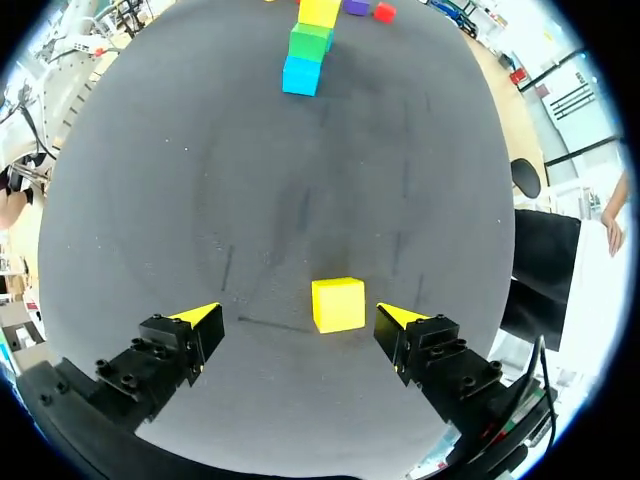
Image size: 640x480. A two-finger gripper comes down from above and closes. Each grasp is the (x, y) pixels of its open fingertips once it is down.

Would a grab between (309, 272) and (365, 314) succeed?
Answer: Yes

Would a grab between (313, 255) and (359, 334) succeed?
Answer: Yes

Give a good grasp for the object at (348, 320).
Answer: [[298, 304], [368, 295]]

